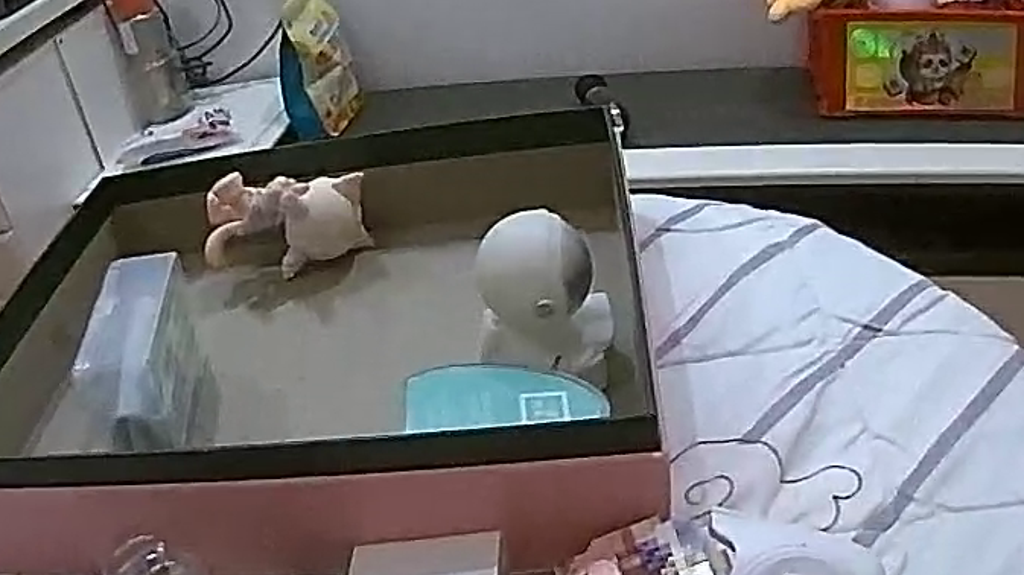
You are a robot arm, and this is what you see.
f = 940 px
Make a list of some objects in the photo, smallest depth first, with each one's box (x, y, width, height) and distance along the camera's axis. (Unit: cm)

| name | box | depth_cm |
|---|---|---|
| teal box | [403, 364, 206, 70] | 31.5 |
| white astronaut figurine | [475, 210, 140, 172] | 32.9 |
| clear plastic box | [70, 253, 137, 199] | 33.8 |
| pink plush toy | [204, 173, 96, 95] | 45.8 |

